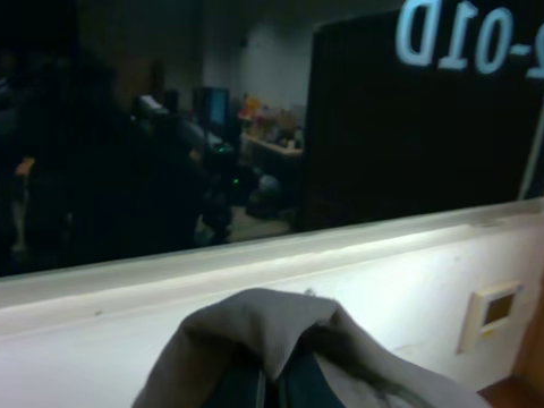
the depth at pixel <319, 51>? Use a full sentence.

The z-distance from the camera to pixel <319, 51> is 15.9 inches.

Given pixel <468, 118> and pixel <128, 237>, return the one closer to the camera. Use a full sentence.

Looking at pixel <468, 118> and pixel <128, 237>, what sits nearer the lens is pixel <128, 237>.

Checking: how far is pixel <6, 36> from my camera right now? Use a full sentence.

By my estimate, pixel <6, 36> is 11.4 inches from the camera.

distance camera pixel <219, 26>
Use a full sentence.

The depth of pixel <219, 26> is 13.9 inches.

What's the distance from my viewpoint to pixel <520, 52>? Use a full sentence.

Pixel <520, 52> lies at roughly 20.9 inches from the camera.

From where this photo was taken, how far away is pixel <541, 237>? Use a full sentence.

The picture puts pixel <541, 237> at a depth of 26.3 inches.

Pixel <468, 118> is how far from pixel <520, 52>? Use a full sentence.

The real-world distance between pixel <520, 52> and pixel <468, 118> is approximately 5.0 inches.

